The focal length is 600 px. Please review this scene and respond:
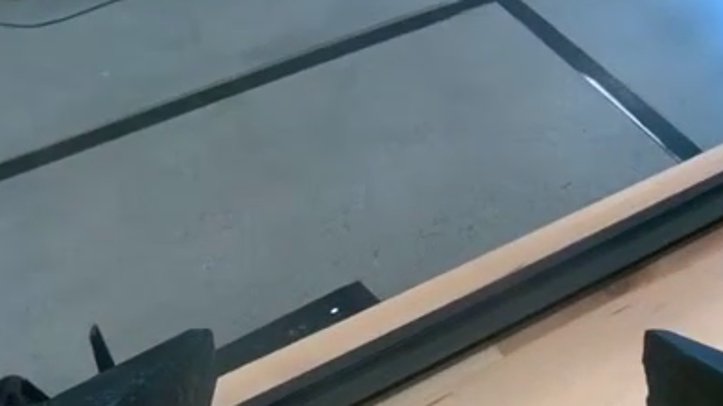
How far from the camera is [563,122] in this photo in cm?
168.0

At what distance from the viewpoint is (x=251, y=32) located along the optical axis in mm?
2153

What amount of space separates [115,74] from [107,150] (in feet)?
1.235

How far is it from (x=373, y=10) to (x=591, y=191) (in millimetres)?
1068

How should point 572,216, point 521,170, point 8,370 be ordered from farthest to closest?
point 521,170
point 8,370
point 572,216

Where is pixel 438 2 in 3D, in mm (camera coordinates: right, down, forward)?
(271, -700, 2155)

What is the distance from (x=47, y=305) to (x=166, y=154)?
0.542 meters

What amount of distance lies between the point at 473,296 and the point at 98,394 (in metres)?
0.213

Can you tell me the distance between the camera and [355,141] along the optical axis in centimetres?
172.7

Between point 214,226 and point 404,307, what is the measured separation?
53.17 inches

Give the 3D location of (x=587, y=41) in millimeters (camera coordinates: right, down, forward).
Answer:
(721, -513, 1921)

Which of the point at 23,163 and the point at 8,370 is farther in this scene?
the point at 23,163

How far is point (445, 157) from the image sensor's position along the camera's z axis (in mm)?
1641

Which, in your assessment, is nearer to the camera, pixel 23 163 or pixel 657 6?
pixel 23 163

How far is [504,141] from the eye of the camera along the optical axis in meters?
1.660

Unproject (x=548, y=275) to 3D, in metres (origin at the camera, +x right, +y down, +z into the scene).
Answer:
(0.088, 0.034, 0.277)

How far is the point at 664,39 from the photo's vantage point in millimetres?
1888

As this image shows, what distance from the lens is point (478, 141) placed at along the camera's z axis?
167.1 centimetres

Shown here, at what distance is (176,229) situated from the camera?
157.3cm

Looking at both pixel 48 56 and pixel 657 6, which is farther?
pixel 48 56

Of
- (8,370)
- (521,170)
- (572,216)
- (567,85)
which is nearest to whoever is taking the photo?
(572,216)

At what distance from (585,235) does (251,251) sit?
1268 millimetres

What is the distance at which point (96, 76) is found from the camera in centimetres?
207.2
